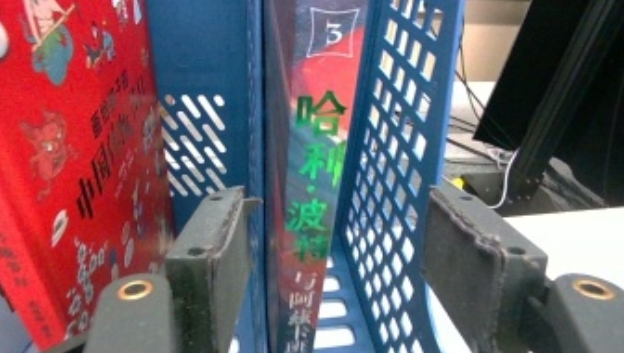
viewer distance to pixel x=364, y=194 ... 29 cm
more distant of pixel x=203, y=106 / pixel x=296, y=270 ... pixel x=203, y=106
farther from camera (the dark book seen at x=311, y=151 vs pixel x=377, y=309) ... pixel x=377, y=309
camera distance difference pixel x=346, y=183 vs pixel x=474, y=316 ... 25 cm
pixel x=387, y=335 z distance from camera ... 25 cm
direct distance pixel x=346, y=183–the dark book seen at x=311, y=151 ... 23 cm
